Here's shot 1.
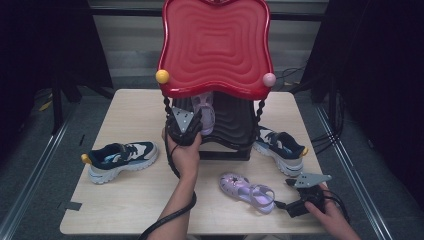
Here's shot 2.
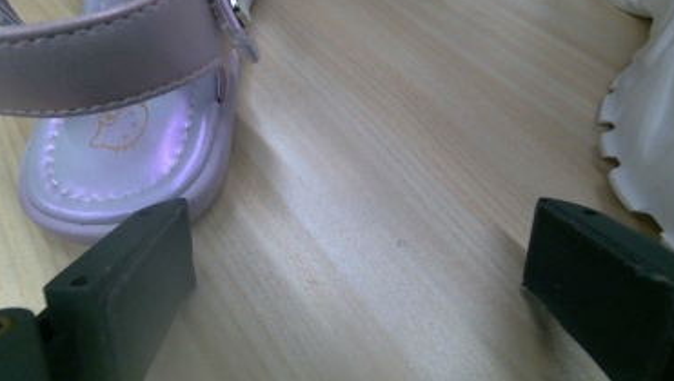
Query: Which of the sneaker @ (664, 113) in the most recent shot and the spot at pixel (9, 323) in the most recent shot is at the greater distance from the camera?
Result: the sneaker @ (664, 113) in the most recent shot
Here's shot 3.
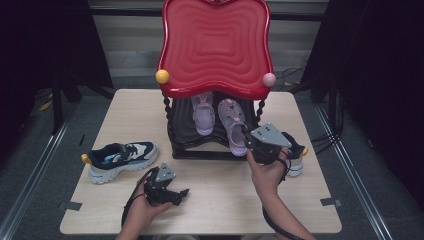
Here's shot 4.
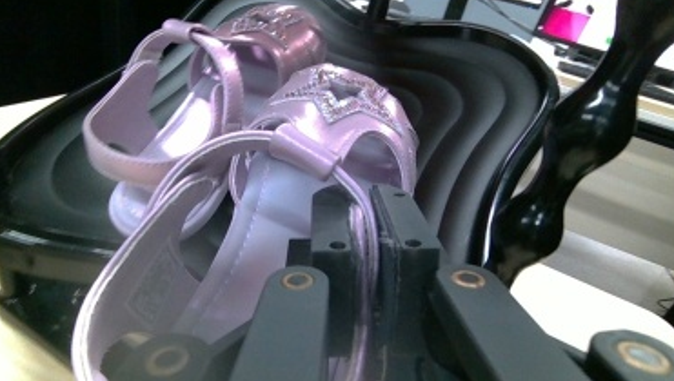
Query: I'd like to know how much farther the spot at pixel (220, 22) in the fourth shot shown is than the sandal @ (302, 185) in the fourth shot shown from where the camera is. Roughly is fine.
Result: 19 cm
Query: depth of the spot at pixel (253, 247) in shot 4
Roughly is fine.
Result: 13 cm
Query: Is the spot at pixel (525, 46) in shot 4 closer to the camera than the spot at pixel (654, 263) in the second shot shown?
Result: no
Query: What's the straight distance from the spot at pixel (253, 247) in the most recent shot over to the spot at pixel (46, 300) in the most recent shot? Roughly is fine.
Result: 21 cm
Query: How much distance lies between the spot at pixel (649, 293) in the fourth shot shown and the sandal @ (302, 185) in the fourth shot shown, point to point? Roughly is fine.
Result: 191 cm
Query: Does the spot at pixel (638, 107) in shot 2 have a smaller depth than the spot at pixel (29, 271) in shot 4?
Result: yes
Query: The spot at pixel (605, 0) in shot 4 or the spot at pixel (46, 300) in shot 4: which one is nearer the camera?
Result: the spot at pixel (46, 300) in shot 4
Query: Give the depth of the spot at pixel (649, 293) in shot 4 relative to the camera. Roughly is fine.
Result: 155 cm
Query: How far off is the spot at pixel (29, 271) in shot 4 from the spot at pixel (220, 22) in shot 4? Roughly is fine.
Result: 23 cm
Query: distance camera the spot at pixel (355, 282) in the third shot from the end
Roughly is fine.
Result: 10 cm
